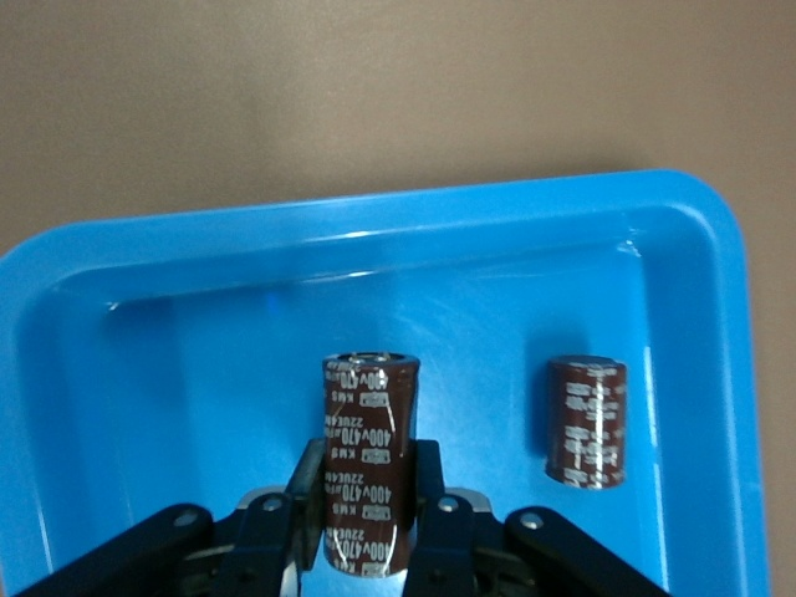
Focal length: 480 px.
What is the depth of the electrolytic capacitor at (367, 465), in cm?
13.6
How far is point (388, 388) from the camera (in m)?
0.133
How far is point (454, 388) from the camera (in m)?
0.193
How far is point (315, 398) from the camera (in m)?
0.180
